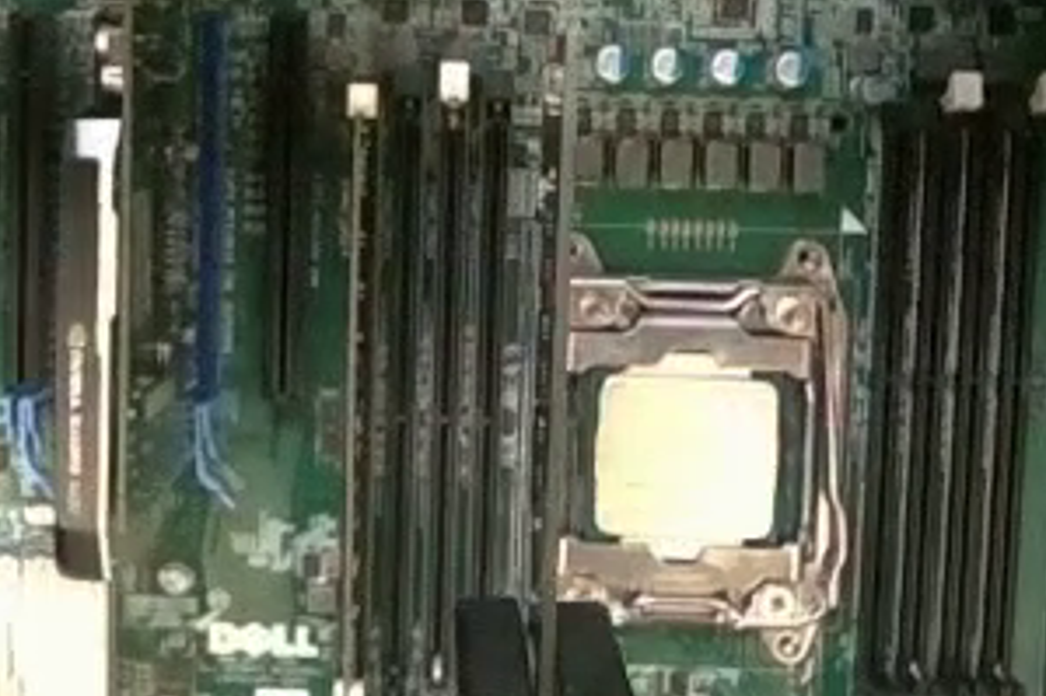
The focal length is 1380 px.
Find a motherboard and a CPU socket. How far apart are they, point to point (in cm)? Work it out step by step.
Motherboard: pixel (12, 417), depth: about 32.2 cm
CPU socket: pixel (701, 445), depth: about 32.4 cm
Offset in the image plane: about 16.2 cm
Depth offset = 32.4 - 32.2 = 0.2 cm
Straight-line distance = sqrt(offset in the image plane^2 + depth offset^2) = sqrt(16.2^2 + 0.2^2) = 16.2 cm
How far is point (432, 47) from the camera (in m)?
0.325
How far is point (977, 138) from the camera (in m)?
0.323
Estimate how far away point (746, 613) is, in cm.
32.9
